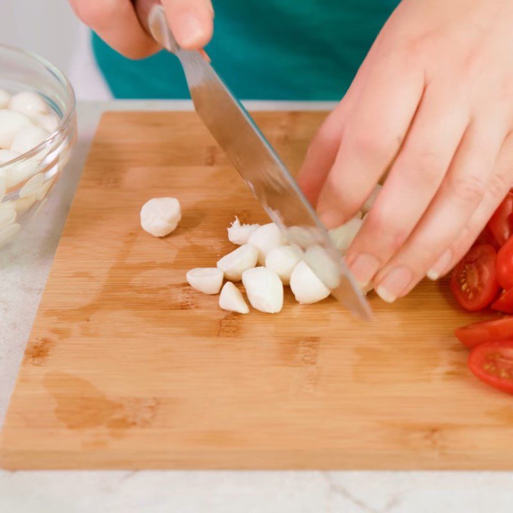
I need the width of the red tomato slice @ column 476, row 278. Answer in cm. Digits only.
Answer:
1.9
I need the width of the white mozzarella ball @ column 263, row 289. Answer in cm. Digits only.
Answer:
1.5
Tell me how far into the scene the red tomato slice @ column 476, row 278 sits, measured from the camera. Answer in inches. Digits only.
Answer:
17.7
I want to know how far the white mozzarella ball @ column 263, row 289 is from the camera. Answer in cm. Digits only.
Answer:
44.9
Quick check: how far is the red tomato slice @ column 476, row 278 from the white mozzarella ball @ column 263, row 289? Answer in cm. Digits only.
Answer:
8.7
